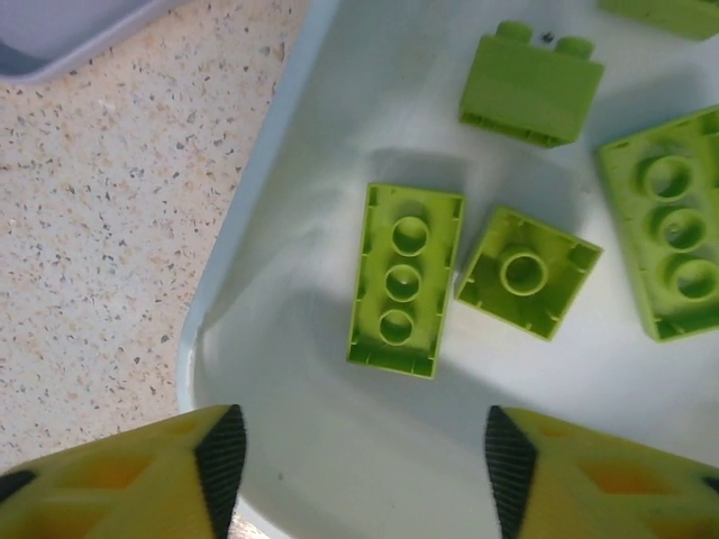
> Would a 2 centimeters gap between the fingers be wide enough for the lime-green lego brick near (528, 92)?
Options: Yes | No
No
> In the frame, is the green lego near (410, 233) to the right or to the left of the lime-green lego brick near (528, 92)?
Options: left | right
left
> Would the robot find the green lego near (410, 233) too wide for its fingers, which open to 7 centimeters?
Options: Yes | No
No
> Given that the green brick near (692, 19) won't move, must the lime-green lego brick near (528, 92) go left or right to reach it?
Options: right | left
right
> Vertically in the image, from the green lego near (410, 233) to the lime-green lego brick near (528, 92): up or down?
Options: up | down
up
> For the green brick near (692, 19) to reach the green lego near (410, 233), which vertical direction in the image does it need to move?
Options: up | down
down
